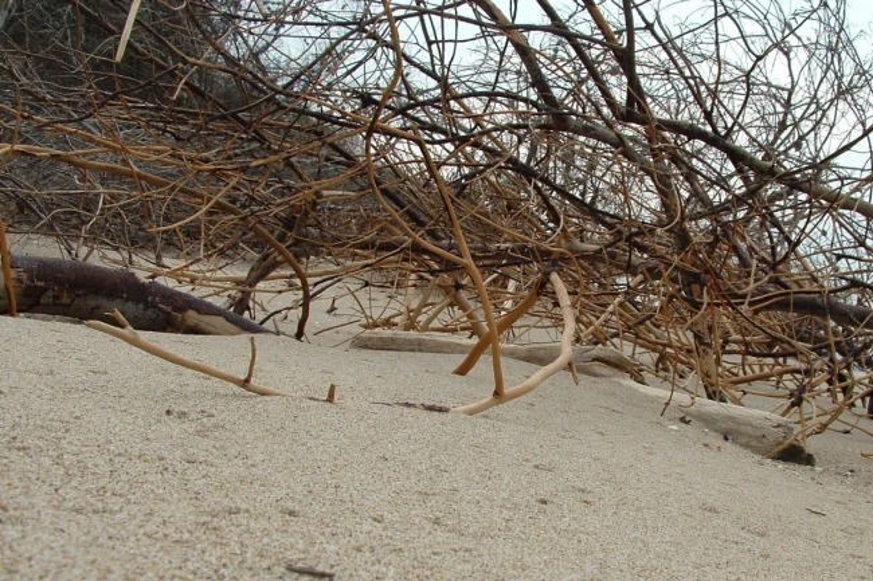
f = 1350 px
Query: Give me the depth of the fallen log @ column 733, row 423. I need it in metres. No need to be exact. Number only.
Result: 3.81
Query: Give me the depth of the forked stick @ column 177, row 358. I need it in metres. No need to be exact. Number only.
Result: 2.72
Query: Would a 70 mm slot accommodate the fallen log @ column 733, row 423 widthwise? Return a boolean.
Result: false
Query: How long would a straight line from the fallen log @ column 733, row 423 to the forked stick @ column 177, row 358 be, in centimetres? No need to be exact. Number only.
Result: 172
